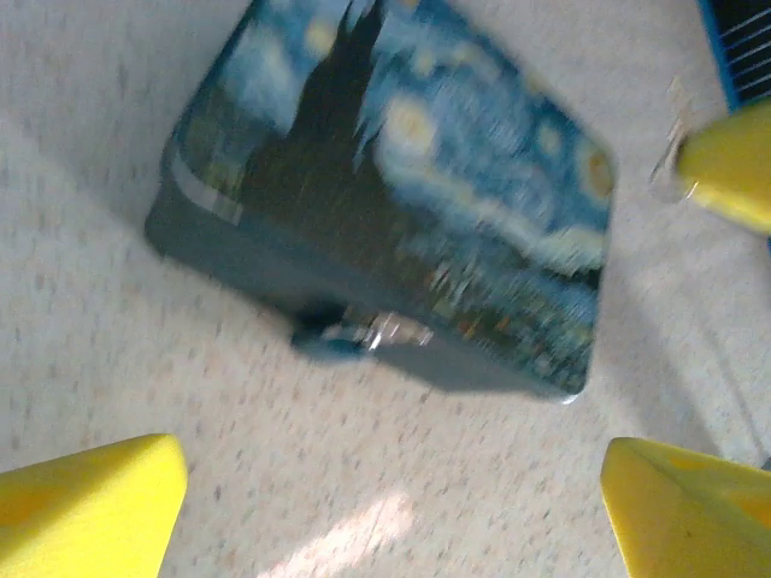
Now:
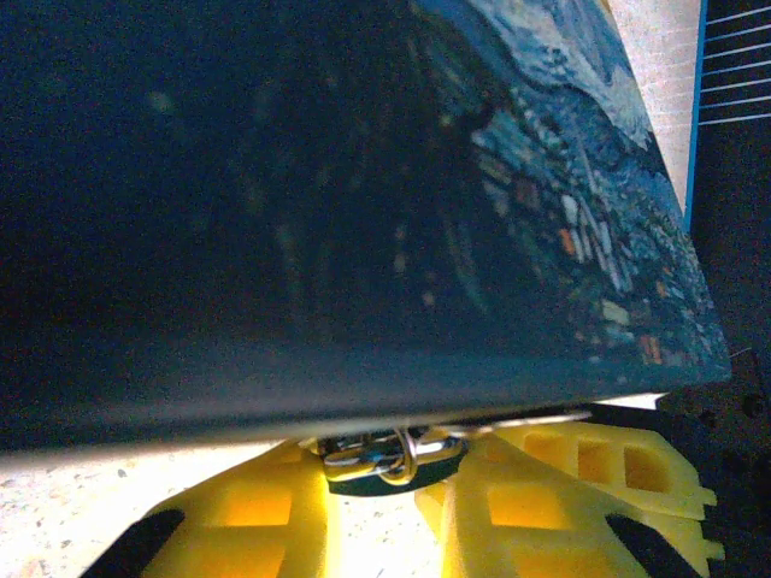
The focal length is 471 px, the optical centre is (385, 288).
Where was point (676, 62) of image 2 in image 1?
[695, 79]
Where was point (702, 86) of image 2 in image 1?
[736, 86]
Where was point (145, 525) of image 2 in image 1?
on the gripper
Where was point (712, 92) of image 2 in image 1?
[747, 88]
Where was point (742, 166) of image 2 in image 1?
out of view
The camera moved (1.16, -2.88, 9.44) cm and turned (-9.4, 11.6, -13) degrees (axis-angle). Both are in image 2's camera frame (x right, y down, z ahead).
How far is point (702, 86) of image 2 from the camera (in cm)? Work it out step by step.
Match in image 1: (736, 86)
Lens distortion: small
With the camera's turn undone = (736, 86) rotated by (9.4, -11.6, 13) degrees = (664, 93)
Disparity in x = 664 - 702 = -38 px
Pixels from centre = 664 - 385 = 279 px
Depth = (focal length * move right - pixels from centre * move ahead) / disparity = (471 * 1.16 - 279 * 9.44) / (-38) = (546.36 - 2633.76) / (-38) = -2087.4 / (-38) = 54.9 cm
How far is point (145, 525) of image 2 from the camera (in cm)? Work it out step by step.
Match in image 1: it moves with the camera, so can't triangulate
Estimated depth: about 6.0 cm
